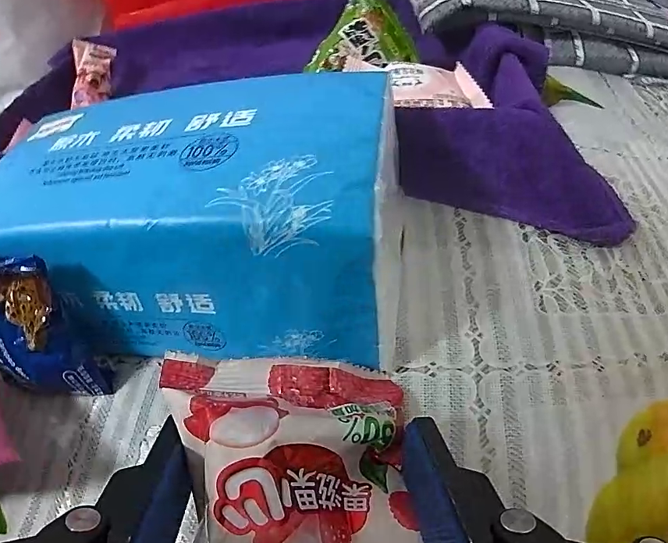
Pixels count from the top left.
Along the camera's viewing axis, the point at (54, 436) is 13.4 centimetres out.
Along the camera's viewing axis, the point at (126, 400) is 14.2 centimetres out.
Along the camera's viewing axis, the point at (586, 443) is 11.5 centimetres out.
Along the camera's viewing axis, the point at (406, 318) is 15.4 centimetres out.
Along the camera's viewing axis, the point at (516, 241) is 17.2 centimetres out.
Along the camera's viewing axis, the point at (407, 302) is 15.8 centimetres out.
